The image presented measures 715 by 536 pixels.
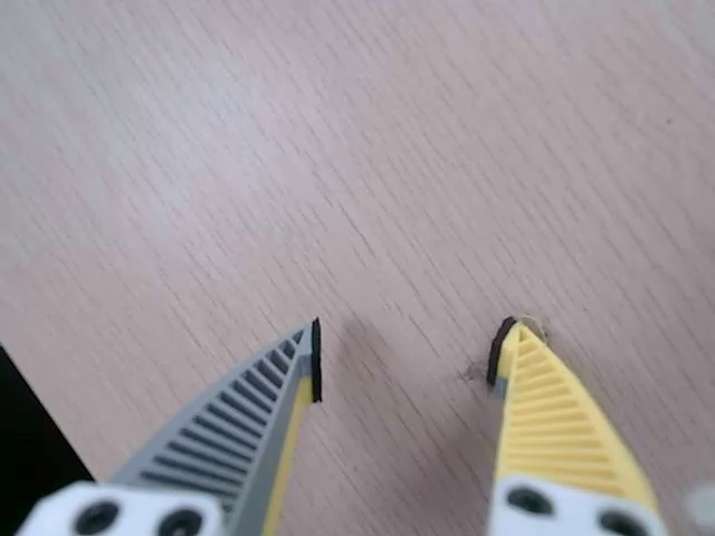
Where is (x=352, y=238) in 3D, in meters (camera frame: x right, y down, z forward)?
(0.002, -0.006, 0.124)

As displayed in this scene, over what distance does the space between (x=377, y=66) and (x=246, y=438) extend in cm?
8.4

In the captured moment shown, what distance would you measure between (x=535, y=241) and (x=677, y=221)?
0.030 metres

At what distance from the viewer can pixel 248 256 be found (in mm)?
128

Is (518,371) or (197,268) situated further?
(197,268)

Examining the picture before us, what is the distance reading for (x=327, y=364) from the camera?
129 mm

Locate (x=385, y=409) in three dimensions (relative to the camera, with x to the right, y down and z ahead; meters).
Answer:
(0.010, 0.038, 0.129)

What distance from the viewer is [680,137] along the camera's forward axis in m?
0.110

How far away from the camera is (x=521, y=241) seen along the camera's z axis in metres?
0.118

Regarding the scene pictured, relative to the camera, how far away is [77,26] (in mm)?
127

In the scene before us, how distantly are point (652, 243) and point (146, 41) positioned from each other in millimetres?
127

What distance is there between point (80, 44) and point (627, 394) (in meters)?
0.157

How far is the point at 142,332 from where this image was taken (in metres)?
0.136

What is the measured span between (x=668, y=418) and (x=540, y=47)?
3.53 inches

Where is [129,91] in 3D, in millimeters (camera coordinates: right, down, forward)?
(-54, -42, 127)

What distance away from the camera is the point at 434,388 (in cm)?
12.6

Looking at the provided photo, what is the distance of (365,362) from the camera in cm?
12.8

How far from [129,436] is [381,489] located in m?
0.071

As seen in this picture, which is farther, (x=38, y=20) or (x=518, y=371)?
(x=38, y=20)

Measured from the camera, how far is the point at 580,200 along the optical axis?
11.4 centimetres
